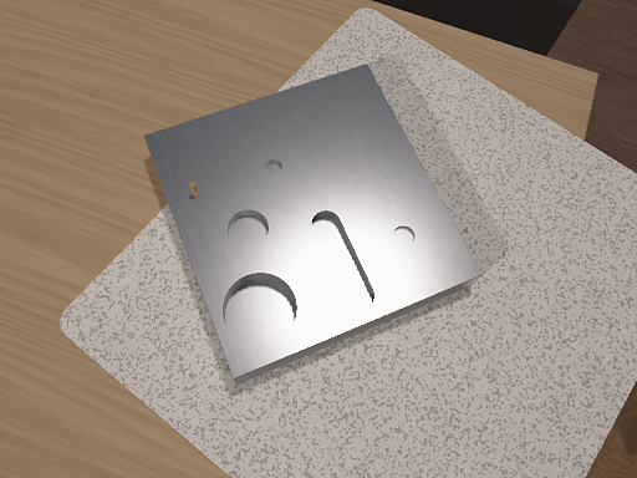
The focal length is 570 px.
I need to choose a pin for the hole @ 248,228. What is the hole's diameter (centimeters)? 3.2 cm.
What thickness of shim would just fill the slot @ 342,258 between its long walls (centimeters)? 2.3 cm.
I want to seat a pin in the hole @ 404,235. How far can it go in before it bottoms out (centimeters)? 0.5 cm.
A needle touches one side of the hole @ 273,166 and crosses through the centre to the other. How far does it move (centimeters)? 1.4 cm.
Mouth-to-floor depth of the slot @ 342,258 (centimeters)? 1.3 cm.
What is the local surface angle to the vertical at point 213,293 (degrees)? 90 degrees.
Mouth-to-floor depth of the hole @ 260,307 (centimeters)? 2.0 cm.
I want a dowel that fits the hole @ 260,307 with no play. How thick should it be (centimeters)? 5.5 cm.
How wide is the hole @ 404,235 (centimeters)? 1.7 cm.
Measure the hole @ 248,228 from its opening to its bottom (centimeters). 1.1 cm.
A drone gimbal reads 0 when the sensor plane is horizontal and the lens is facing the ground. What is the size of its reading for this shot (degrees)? 22 degrees.
